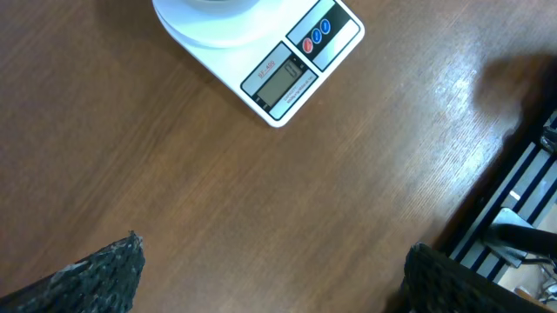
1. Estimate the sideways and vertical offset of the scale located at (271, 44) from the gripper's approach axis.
0.007 m to the left and 0.048 m up.
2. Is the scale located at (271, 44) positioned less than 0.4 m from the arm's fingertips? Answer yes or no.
Yes.
